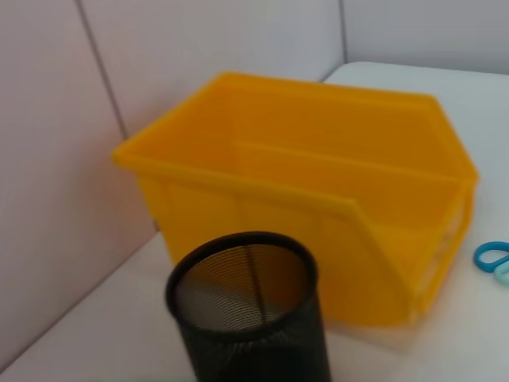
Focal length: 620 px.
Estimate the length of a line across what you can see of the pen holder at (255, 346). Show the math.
Actual size ≈ 7.5 cm
Edges: (187, 351), (324, 333)
Size in pixels = √((324 − 187)² + (351 − 333)²) = 138 px
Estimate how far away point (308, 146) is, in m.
0.490
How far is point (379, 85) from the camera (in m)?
0.725
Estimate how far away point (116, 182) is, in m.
0.492
